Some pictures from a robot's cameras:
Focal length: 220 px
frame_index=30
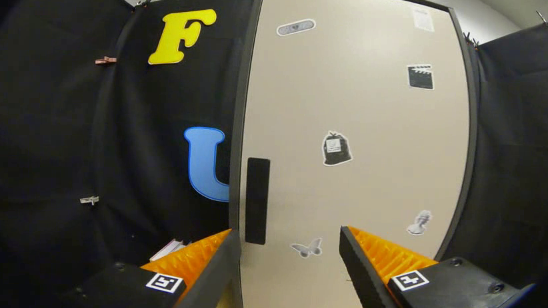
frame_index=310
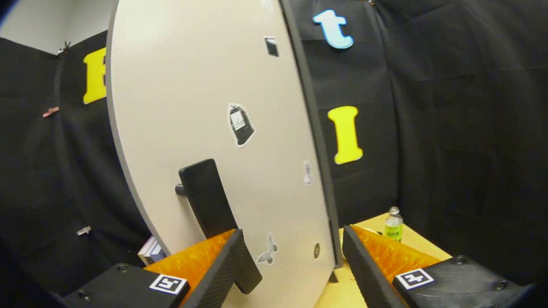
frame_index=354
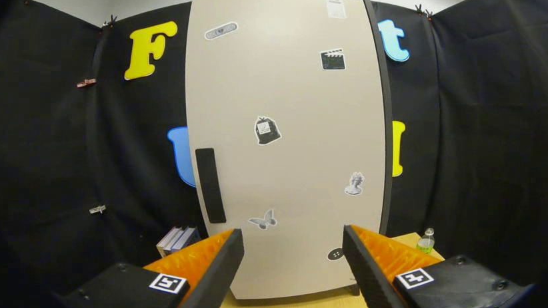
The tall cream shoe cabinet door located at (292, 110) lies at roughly 0.37 metres from the camera.
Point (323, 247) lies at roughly 0.43 metres from the camera.
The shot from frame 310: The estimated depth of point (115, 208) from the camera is 0.86 metres.
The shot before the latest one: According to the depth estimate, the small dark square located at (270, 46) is 0.32 metres from the camera.
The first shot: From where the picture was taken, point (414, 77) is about 0.26 metres away.
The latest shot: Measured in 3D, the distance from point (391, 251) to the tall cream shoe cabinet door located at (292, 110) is 0.31 metres.
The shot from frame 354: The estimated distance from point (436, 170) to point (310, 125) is 1.01 metres.
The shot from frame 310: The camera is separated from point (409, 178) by 1.02 metres.
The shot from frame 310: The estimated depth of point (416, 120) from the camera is 0.92 metres.
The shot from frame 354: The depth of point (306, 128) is 0.38 metres.
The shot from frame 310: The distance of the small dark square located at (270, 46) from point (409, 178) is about 1.09 metres.
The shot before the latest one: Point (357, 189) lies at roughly 1.07 metres from the camera.
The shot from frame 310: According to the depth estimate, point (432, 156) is 0.87 metres from the camera.
